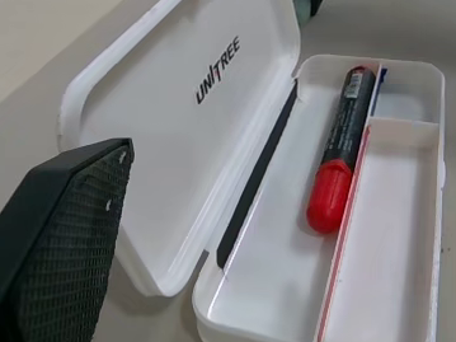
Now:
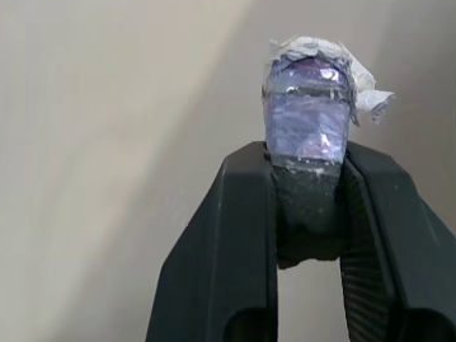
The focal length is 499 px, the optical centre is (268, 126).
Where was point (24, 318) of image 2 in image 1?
out of view
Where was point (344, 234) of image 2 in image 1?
on the gripper
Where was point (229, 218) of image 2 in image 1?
on the gripper
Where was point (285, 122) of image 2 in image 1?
moved
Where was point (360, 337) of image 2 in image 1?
on the gripper
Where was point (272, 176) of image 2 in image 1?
on the gripper
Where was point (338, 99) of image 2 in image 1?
moved
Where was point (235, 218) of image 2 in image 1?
on the gripper
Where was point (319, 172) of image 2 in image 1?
moved
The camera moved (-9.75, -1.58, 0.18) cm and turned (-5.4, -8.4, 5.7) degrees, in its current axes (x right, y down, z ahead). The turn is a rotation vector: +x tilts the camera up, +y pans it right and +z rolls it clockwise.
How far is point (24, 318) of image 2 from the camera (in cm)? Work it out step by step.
Match in image 1: out of view, so can't triangulate
Depth by eye: about 23.2 cm
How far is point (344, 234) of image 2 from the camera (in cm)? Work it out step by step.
Match in image 1: it moves with the camera, so can't triangulate
Depth by eye: about 8.1 cm
